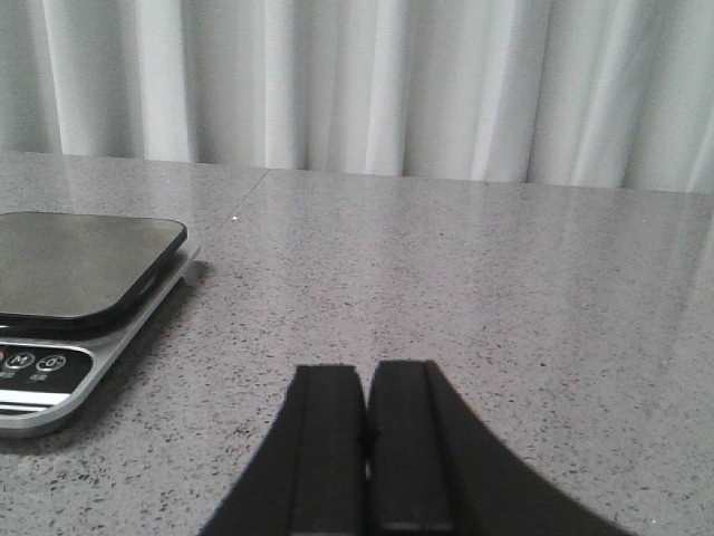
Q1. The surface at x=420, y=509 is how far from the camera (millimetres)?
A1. about 71 mm

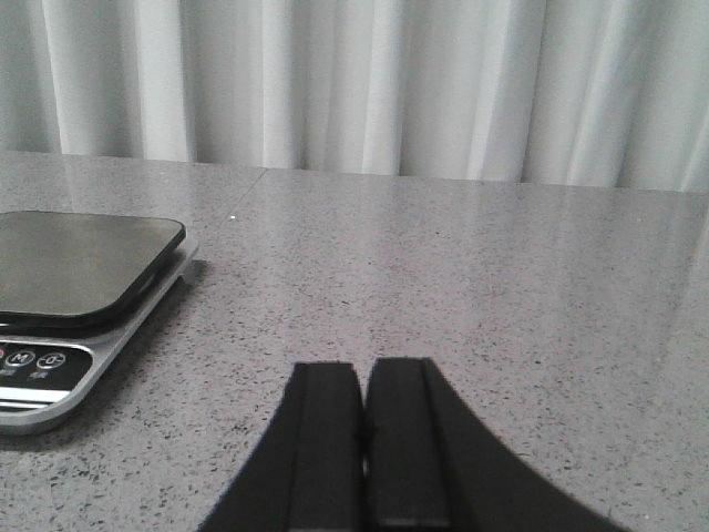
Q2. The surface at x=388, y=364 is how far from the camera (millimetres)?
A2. about 103 mm

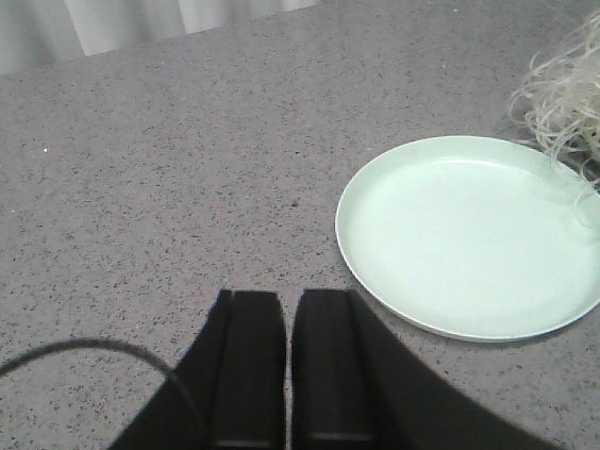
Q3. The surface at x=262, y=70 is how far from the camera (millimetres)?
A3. about 565 mm

